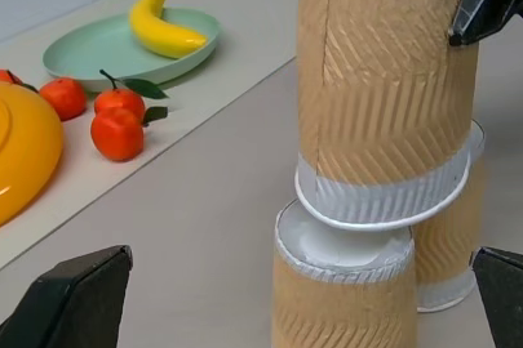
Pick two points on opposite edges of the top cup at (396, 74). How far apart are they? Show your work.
Physical size ≈ 5.5 cm
Endpoints: (299, 71), (474, 78)
Size in pixels = √((474 − 299)² + (78 − 71)²) = 175 px
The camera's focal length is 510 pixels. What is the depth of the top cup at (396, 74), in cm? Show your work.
Depth = focal length × physical size / size in pixels = 510 × 5.5 / 175 = 16.0 cm
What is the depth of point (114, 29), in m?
0.615
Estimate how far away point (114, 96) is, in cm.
42.9
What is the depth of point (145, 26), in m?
0.546
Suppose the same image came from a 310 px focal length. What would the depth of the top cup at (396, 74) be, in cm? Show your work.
Depth = focal length × physical size / size in pixels = 310 × 5.5 / 175 = 9.7 cm
